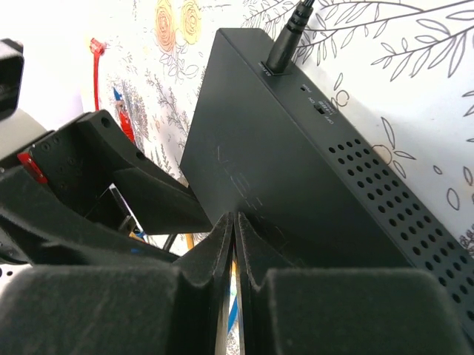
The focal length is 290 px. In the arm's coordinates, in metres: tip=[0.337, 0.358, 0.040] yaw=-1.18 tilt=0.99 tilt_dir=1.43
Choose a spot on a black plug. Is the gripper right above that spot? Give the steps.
Black plug: pixel (284, 48)
Going straight down, the gripper lands at: (234, 218)
Error right in the picture ≈ 0.018 m
Error up in the picture ≈ 0.079 m
Picture right, in the arm's axes = (cos(yaw), sin(yaw)) = (cos(-1.18), sin(-1.18)) = (0.381, -0.925)
Picture up, in the arm's axes = (-sin(yaw), cos(yaw)) = (0.925, 0.381)
Move = error right * picture right + error up * picture up = 0.018 * (0.381, -0.925) + 0.079 * (0.925, 0.381) = (0.080, 0.013) m
Goal = tip + move = (0.337, 0.358) + (0.080, 0.013) = (0.417, 0.371) m
Distance to move = sqrt(0.080^2 + 0.013^2) = 0.081 m
Lined up (within 0.02 m)? 0.081 >= 0.02, so no
